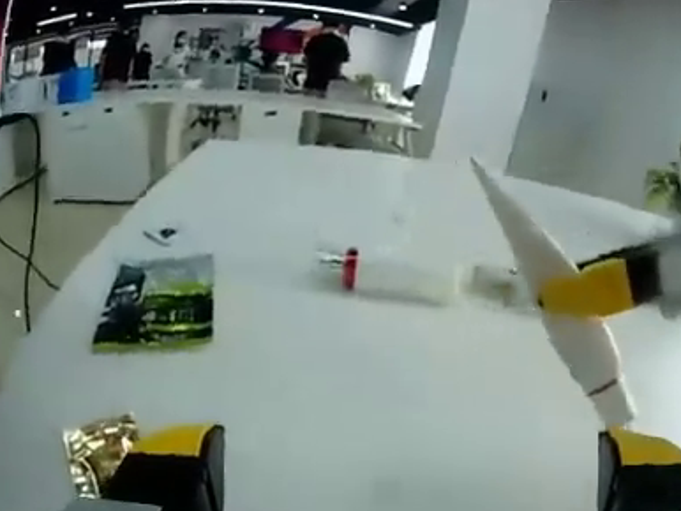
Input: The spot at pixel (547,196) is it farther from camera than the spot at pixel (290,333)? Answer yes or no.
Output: Yes
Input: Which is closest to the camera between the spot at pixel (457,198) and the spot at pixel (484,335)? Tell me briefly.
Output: The spot at pixel (484,335), by the look of it.
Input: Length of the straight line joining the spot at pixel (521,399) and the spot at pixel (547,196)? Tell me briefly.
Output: Somewhere around 0.966 meters.
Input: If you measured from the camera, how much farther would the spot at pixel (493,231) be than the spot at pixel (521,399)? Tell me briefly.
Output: Roughly 0.374 meters.
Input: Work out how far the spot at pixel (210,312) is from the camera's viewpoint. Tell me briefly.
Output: 0.341 meters, roughly.
